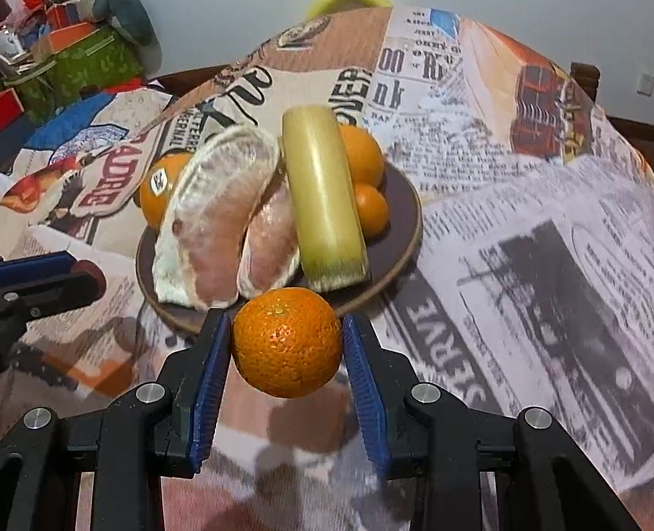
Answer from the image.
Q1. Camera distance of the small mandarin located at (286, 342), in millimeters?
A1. 110

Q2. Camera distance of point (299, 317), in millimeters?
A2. 115

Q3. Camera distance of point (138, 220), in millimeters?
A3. 282

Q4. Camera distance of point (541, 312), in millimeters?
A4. 199

